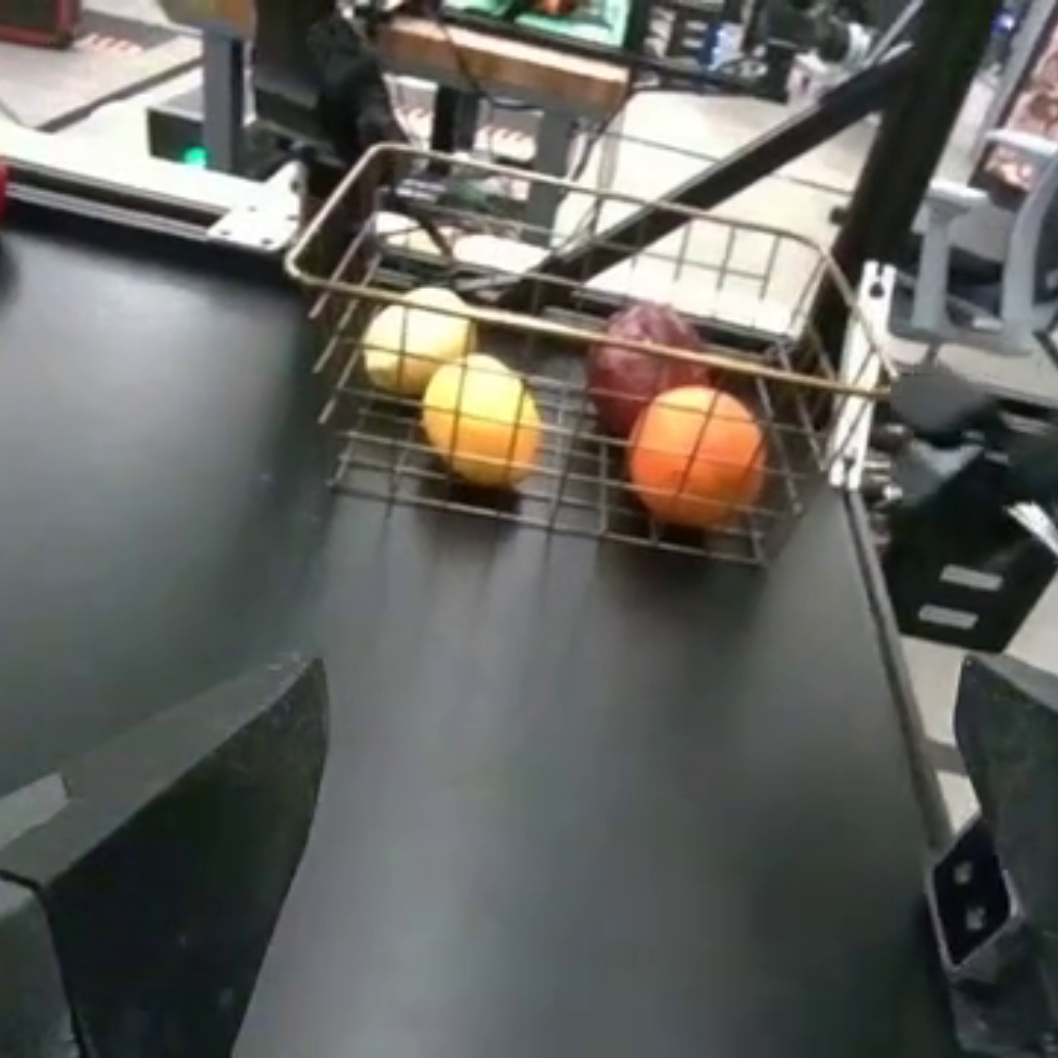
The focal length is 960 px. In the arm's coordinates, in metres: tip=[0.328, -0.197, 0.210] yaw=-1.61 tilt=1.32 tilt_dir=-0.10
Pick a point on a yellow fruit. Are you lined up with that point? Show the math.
Yellow fruit: pixel (480, 407)
Going straight down, the gripper lands: below the image
Error right in the image ≈ -0.023 m
Error up in the image ≈ 0.361 m
Image right, in the arm's axes = (cos(yaw), sin(yaw)) = (cos(-1.61), sin(-1.61)) = (-0.039, -0.999)
Image up, in the arm's axes = (-sin(yaw), cos(yaw)) = (0.999, -0.039)
Move = error right × image right + error up × image up = -0.023 × (-0.039, -0.999) + 0.361 × (0.999, -0.039) = (0.362, 0.009) m
New position = tip + move = (0.328, -0.197) + (0.362, 0.009) = (0.690, -0.188) m
Length of the move = √(0.362² + 0.009²) = 0.362 m
Lined up (within 0.02 m)? 0.362 ≥ 0.02, so no
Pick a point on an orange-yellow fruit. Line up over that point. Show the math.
Orange-yellow fruit: pixel (695, 451)
Going straight down, the gripper lands: below the image
Error right in the image ≈ 0.086 m
Error up in the image ≈ 0.340 m
Image right, in the arm's axes = (cos(yaw), sin(yaw)) = (cos(-1.61), sin(-1.61)) = (-0.039, -0.999)
Image up, in the arm's axes = (-sin(yaw), cos(yaw)) = (0.999, -0.039)
Move = error right × image right + error up × image up = 0.086 × (-0.039, -0.999) + 0.340 × (0.999, -0.039) = (0.336, -0.099) m
New position = tip + move = (0.328, -0.197) + (0.336, -0.099) = (0.664, -0.296) m
Length of the move = √(0.336² + (-0.099)²) = 0.350 m
Lined up already (within 0.02 m)? 0.350 ≥ 0.02, so no
